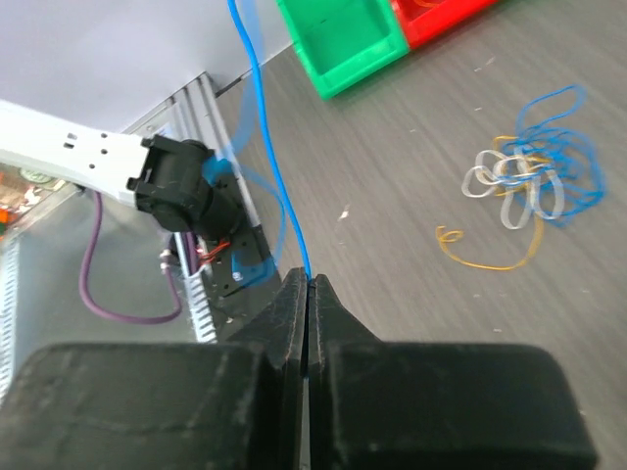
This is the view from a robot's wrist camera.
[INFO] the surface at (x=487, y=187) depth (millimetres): 386
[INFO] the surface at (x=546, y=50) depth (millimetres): 414
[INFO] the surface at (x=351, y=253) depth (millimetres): 423
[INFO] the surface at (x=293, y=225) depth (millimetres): 460
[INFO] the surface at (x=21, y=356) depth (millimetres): 588
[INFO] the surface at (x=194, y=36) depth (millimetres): 611
